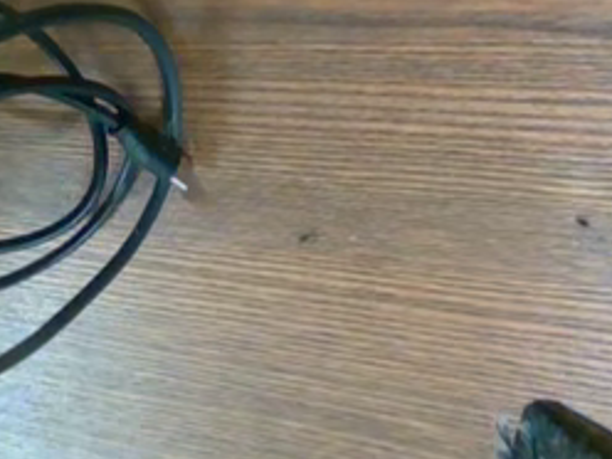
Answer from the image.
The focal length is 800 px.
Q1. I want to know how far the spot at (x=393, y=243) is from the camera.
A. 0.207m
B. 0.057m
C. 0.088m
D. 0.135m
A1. A

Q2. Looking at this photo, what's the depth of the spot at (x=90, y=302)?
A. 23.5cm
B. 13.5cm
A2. A

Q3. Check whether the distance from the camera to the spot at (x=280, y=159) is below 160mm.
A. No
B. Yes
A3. A

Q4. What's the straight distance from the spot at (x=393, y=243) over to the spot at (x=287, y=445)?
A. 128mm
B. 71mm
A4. B

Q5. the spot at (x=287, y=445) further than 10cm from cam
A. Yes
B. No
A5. A

